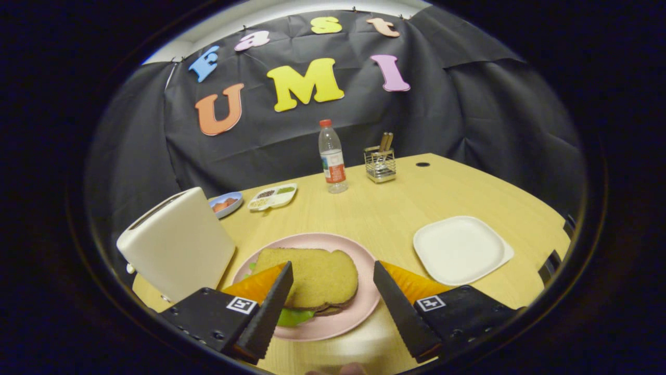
From this vantage point, how far off is the white square tray at (460, 250)? Roughly is fine. Spell it out.
Answer: Eighteen centimetres
From this vantage point, how far off is the spot at pixel (453, 100)? Roughly is fine. Spell it out.
Answer: Seventy centimetres
From this vantage point, how far off is the white divided dish at (273, 196)? Roughly is fine. Spell it out.
Answer: Fifty-four centimetres
